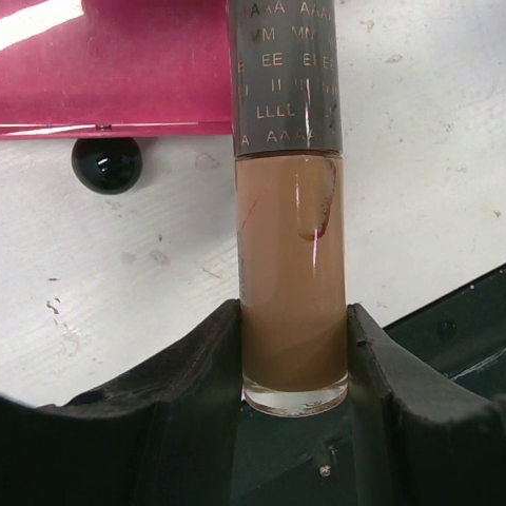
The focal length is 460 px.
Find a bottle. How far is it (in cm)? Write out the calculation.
Position in the image: (287, 123)
Edge pixels: (237, 209), (341, 205)
Apparent span = sqrt((341 - 237)**2 + (209 - 205)**2) = 104 px
Physical span ~ 2.8 cm
Distance from the camera = focal length * physical span / apparent span = 460 * 2.8 / 104 = 12.4 cm
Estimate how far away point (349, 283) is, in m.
0.293
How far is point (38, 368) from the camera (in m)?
0.253
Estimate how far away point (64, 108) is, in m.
0.219
